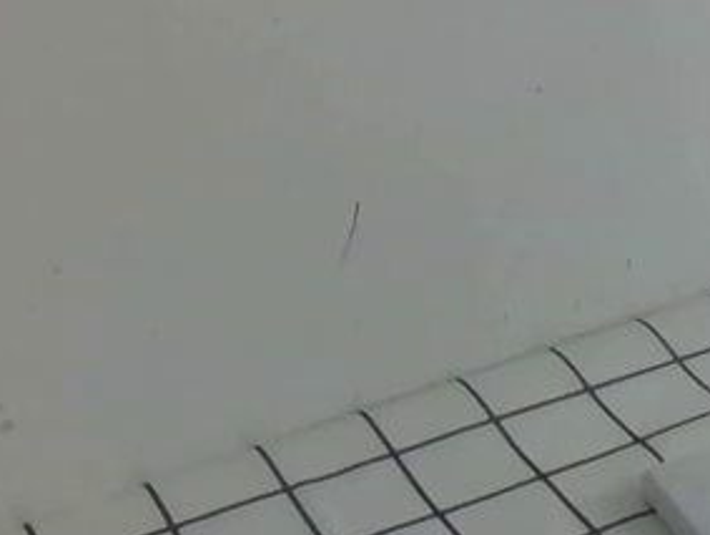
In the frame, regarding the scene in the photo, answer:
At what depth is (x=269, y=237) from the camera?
1.963 ft

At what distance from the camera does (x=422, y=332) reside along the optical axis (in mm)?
657

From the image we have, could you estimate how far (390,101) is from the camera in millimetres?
594

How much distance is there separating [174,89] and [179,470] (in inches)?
6.55

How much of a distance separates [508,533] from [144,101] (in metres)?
0.214

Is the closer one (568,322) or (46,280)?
(46,280)

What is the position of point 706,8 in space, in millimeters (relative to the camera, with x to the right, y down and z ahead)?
(150, -110, 643)

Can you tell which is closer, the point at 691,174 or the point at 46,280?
the point at 46,280

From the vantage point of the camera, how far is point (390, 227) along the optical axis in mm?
622

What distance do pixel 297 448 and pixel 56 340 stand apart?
0.382ft

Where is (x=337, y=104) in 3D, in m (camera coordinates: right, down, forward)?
(-0.006, -0.062, 0.584)

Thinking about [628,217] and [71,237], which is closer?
[71,237]

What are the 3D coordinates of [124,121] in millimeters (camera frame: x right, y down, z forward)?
(-80, -50, 548)

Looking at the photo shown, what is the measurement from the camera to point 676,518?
0.579 m

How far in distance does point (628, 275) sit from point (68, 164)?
0.275 meters

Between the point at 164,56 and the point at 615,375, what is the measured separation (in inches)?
10.10

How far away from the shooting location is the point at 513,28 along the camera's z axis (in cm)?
60.3

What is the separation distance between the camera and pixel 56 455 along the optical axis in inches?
23.65

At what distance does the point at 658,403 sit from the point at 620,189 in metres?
0.097

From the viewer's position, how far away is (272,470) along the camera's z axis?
2.058 feet

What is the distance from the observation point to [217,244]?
1.932 feet
